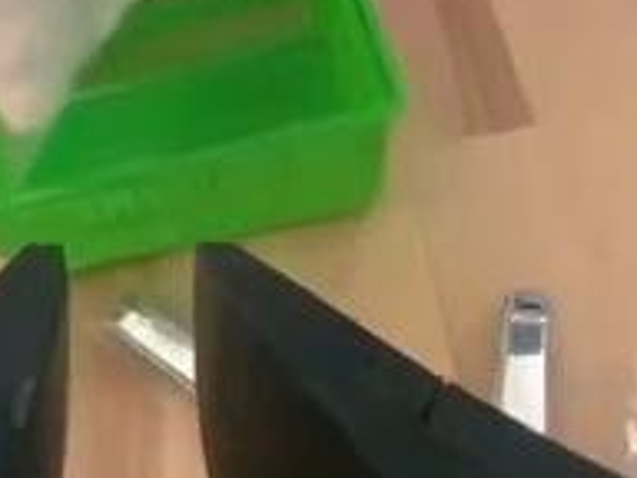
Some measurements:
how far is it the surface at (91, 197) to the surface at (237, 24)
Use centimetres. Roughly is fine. 12 centimetres.
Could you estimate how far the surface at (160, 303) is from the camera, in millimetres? 365 millimetres.
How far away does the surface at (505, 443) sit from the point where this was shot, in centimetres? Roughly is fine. 7 centimetres.
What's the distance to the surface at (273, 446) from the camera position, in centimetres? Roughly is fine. 8 centimetres.
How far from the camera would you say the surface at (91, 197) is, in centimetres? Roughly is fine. 34 centimetres.
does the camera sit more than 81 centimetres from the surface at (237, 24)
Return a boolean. False
